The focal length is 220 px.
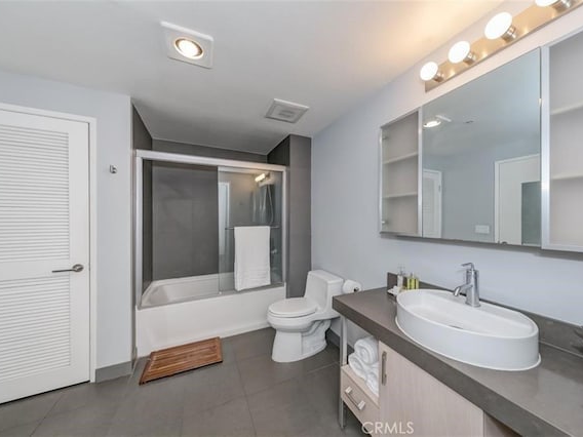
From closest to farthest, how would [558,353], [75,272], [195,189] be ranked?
1. [558,353]
2. [75,272]
3. [195,189]

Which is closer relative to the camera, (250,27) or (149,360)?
(250,27)

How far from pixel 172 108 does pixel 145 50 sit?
732 millimetres

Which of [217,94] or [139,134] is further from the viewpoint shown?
[139,134]

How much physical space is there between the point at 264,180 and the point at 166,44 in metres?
1.60

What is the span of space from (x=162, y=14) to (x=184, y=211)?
2267 mm

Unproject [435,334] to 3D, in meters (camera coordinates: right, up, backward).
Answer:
(0.54, -0.44, -0.81)

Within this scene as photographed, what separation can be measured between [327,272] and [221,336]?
1300 mm

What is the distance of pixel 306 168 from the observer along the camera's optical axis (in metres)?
2.70

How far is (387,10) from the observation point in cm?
105

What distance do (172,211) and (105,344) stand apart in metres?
1.60

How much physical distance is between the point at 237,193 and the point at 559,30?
2.52 m

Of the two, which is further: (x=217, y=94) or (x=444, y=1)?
(x=217, y=94)

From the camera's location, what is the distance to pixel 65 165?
1.70 metres

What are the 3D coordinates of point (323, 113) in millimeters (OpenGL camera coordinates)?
(313, 988, -2084)

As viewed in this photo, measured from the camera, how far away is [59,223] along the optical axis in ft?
5.54

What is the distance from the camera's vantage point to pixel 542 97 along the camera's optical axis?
2.80 ft

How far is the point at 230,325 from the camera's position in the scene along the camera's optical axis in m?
2.42

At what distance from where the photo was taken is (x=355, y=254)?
1962 millimetres

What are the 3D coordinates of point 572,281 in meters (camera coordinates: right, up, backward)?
(1.07, -0.24, -0.81)

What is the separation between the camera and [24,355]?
5.27 feet

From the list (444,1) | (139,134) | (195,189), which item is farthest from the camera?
(195,189)

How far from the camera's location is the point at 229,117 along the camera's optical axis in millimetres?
2220
